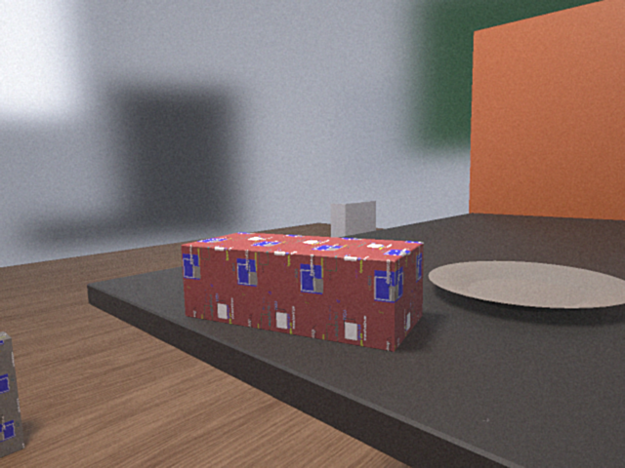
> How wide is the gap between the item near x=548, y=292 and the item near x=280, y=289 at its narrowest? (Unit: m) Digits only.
0.043
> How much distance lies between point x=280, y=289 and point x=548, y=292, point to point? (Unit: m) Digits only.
0.309
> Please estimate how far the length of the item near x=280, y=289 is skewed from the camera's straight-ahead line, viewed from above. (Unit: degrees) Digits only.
63
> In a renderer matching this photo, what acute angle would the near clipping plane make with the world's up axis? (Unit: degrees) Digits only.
8
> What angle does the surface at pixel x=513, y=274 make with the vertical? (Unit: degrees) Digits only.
73
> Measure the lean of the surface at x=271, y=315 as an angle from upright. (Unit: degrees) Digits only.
0
